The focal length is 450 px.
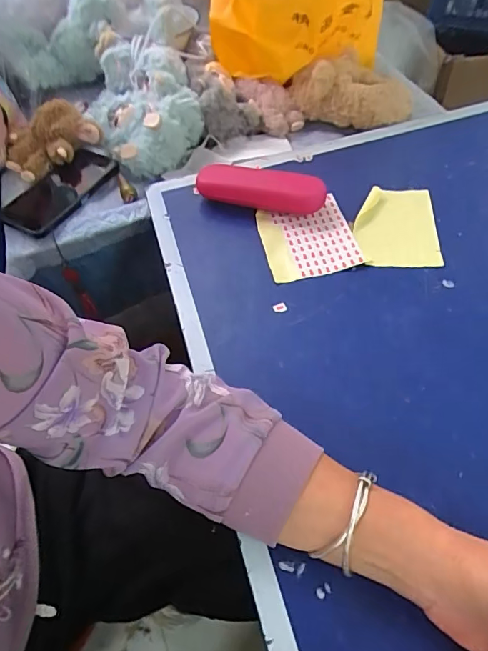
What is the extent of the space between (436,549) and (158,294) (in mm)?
513

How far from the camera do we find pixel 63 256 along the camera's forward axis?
1.892 feet

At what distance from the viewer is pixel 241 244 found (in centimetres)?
50.4

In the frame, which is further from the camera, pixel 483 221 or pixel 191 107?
pixel 191 107

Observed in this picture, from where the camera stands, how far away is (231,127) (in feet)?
2.054

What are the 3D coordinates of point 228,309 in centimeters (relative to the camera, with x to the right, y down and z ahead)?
(-1.5, -1.6, 46.0)

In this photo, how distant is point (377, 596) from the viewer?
0.306m

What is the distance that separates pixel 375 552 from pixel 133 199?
494 millimetres

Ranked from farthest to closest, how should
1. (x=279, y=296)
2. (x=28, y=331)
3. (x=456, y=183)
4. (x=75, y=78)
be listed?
1. (x=75, y=78)
2. (x=456, y=183)
3. (x=279, y=296)
4. (x=28, y=331)

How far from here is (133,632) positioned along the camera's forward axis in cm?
75.6

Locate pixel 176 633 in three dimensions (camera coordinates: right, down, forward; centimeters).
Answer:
(-11.4, 52.1, 75.0)

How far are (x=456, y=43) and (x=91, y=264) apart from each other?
46.41 inches

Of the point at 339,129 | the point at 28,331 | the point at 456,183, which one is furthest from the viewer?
the point at 339,129

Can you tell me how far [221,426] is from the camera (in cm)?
31.4

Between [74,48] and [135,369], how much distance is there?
0.621 m

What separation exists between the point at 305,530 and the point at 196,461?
3.35 inches

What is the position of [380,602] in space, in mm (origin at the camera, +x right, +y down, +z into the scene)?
(94, 189, 304)

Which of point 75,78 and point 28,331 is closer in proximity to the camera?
point 28,331

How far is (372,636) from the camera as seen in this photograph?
0.970 ft

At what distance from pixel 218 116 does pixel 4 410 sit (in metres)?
0.496

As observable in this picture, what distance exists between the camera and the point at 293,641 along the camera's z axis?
29.9 cm

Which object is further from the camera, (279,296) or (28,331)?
(279,296)

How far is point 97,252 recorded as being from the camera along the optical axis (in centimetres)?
59.3
